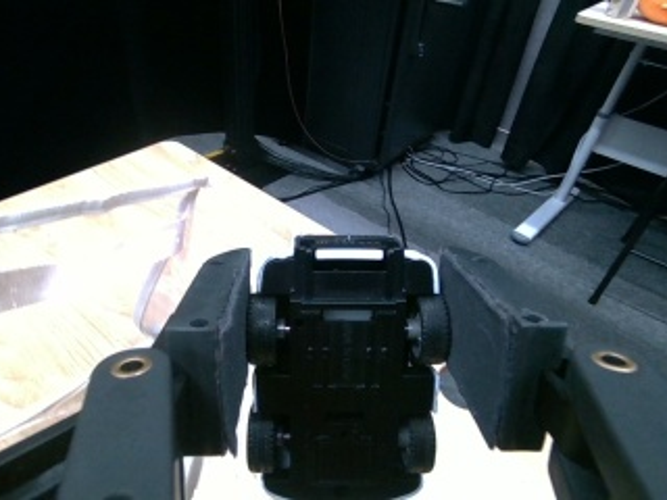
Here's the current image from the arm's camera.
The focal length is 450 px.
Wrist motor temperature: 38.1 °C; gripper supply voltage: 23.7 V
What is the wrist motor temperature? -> 38.1 °C
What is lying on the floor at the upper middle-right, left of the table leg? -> It is a tangle of cables.
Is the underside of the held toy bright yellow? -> No, the underside of the held toy is black.
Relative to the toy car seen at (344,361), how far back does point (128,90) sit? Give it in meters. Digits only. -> 1.18
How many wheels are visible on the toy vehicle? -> Four wheels
